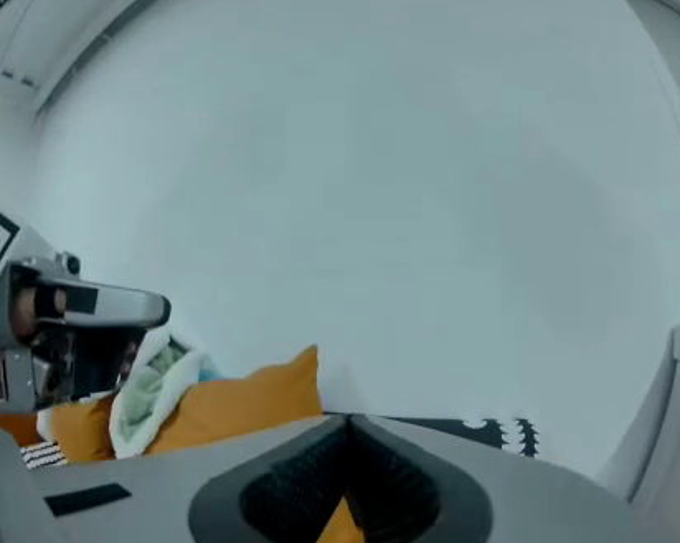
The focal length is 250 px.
### Relative to the camera, is the surface at (x=170, y=263) nearer than the surface at (x=324, y=127)? Reply YES or NO.
NO

### Depth to the surface at (x=358, y=406), please. Measure in cm.
That's 52.7 centimetres.

### In this picture, how far from the camera is the surface at (x=337, y=248) in cm?
It's roughly 57.0 centimetres from the lens.

### How far is the surface at (x=337, y=248) to the surface at (x=540, y=245) in cm?
Estimated: 44.8 centimetres.

